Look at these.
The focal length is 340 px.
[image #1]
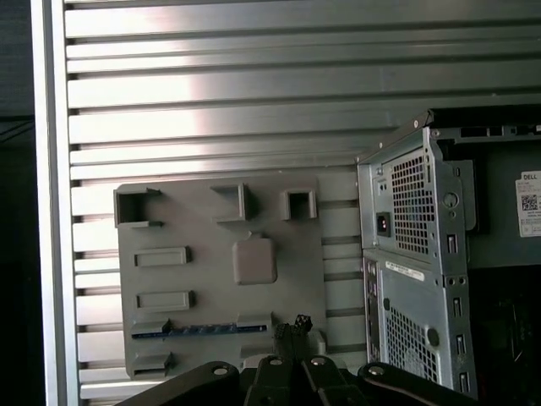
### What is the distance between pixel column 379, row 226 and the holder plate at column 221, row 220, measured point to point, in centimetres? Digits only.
16.0

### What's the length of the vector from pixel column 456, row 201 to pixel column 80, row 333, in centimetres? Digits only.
38.6

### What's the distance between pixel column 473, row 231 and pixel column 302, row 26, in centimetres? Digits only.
29.3

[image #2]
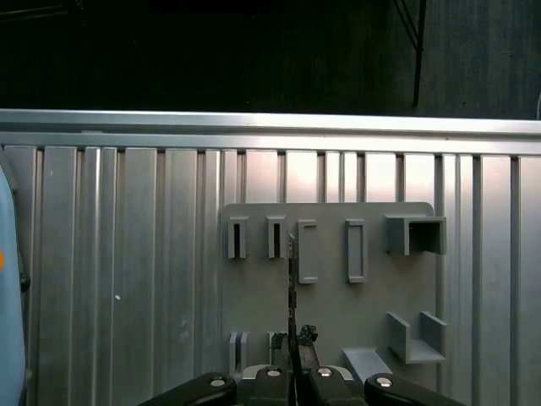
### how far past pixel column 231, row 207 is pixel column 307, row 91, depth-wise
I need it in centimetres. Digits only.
83.4

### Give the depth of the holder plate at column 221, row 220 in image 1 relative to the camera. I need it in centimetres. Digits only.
32.8

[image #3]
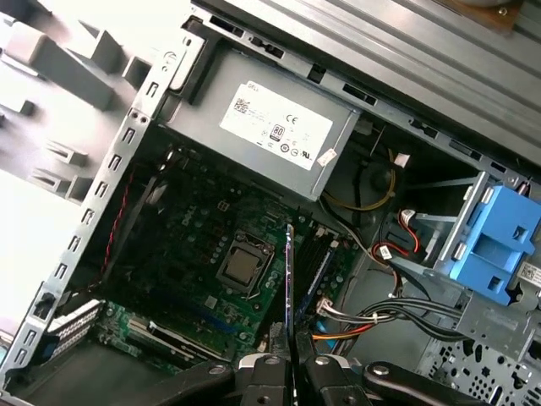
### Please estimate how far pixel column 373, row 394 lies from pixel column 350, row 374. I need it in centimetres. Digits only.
1.0

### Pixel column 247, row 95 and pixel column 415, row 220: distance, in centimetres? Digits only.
21.6

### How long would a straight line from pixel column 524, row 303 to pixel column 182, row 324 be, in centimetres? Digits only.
30.5

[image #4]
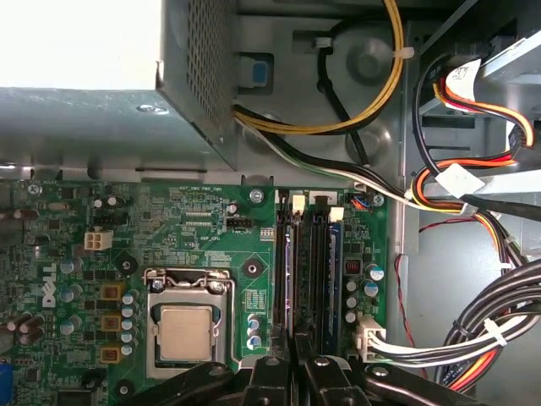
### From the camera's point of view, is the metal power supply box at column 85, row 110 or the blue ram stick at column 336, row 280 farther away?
blue ram stick

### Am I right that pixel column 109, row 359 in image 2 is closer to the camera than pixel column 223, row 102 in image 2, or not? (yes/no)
Yes

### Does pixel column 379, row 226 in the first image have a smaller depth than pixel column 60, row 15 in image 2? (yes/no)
Yes

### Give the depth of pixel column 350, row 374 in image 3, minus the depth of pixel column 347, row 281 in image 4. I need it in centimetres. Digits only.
-8.0

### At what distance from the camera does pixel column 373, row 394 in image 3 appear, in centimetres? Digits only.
10.3

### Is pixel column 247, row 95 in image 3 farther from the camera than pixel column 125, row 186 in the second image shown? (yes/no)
No

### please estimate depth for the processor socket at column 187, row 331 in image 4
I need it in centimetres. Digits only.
19.3

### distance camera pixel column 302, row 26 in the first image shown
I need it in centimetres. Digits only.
37.8

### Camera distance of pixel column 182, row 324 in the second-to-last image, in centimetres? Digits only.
34.8

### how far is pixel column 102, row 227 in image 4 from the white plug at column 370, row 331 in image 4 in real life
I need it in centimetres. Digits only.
16.3

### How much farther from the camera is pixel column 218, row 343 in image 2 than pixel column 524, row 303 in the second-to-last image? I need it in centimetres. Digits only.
7.1

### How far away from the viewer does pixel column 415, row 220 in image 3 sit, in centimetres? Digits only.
34.9

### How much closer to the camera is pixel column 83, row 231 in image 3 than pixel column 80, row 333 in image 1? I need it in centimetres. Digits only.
12.1

